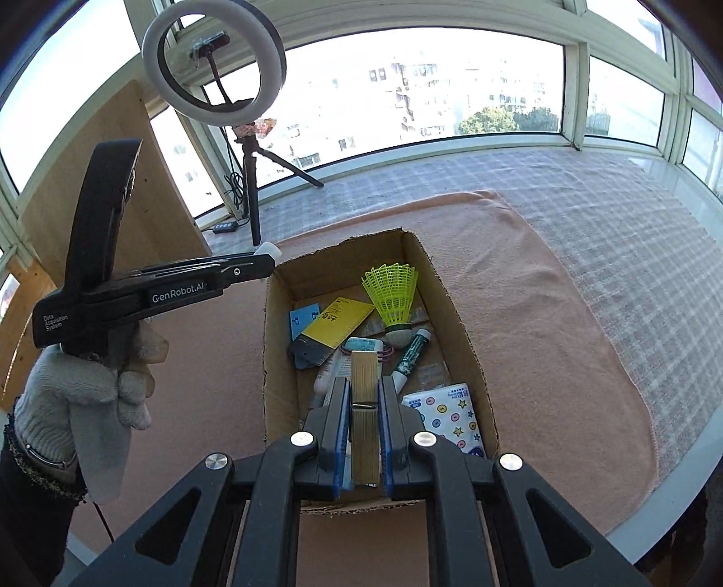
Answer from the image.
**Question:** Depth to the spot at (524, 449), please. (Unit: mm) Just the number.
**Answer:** 201

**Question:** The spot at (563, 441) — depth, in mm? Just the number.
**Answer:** 193

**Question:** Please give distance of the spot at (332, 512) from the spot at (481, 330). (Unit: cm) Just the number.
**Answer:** 22.7

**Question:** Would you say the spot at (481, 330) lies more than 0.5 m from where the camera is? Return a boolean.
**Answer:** false

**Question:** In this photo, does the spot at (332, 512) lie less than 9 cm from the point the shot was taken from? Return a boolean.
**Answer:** false

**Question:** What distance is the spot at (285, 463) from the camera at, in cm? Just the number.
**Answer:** 6.4

